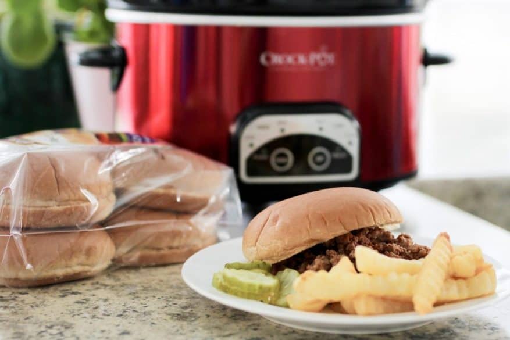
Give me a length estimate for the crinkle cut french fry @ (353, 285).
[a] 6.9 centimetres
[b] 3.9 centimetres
[a] 6.9 centimetres

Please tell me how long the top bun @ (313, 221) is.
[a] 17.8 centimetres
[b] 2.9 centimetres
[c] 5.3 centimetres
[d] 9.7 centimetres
[d] 9.7 centimetres

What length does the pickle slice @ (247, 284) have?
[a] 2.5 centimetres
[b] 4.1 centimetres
[b] 4.1 centimetres

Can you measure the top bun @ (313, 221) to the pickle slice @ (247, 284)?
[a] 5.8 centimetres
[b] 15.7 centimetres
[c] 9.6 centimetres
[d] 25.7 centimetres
[a] 5.8 centimetres

